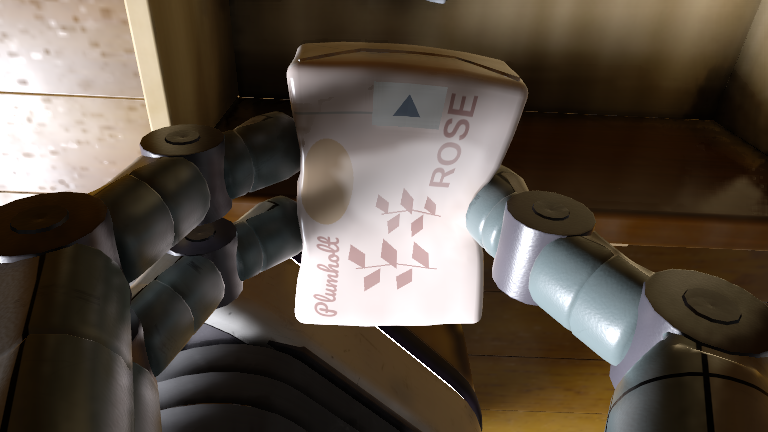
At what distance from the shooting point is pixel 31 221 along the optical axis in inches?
2.81

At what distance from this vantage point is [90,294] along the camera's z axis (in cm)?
6.2

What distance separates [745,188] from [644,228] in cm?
8.6

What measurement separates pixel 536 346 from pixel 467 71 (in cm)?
67.9

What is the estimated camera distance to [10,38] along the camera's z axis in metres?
0.493

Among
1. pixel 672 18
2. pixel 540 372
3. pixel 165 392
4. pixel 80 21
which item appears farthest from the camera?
pixel 540 372

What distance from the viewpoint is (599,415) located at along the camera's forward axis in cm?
79.6

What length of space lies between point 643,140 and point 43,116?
581 millimetres

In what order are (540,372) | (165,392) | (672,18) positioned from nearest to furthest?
(165,392) < (672,18) < (540,372)

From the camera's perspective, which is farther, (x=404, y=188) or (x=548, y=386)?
(x=548, y=386)

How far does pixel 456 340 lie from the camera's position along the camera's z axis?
0.580 metres

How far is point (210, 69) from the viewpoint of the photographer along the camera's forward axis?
33.2 cm

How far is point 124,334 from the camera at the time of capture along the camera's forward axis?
63 mm

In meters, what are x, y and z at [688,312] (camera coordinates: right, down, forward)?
(0.048, 0.015, 0.079)

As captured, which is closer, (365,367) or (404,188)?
(404,188)

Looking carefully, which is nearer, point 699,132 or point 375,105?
point 375,105

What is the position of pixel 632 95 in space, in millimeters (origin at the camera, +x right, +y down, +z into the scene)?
(199, -96, 402)

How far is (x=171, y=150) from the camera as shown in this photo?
0.096 metres

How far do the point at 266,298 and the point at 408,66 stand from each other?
290 mm

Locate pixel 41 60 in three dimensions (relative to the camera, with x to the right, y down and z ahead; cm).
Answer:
(-34.4, -15.6, 50.4)

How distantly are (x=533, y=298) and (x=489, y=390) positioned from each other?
0.719 metres

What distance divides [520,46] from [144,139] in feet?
1.115

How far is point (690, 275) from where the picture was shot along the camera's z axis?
0.087m
